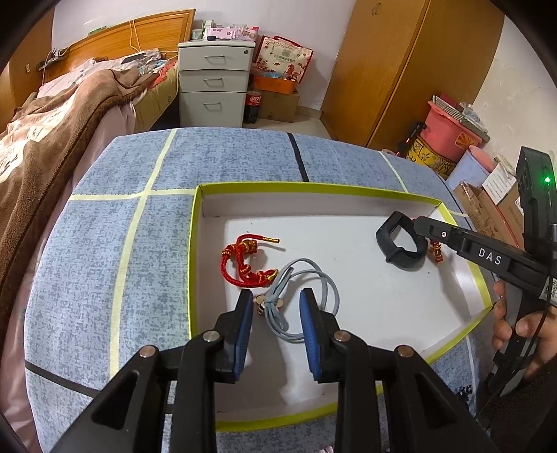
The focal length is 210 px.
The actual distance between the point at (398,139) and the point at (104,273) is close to 1196 millimetres.
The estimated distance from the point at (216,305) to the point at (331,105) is 1606 millimetres.
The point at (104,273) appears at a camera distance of 119 millimetres.
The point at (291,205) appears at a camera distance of 175 millimetres.
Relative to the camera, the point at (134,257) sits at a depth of 133 millimetres.
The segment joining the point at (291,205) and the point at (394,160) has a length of 248 millimetres.
